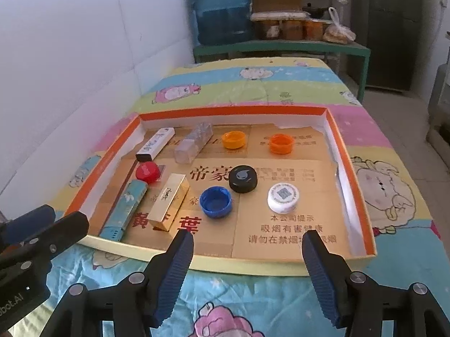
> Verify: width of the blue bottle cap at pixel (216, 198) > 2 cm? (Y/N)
Y.
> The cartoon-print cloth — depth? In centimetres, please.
13.0
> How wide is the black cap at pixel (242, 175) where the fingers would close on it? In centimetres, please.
2.9
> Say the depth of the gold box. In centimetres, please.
19.7
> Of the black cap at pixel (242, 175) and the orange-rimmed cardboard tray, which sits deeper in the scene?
black cap
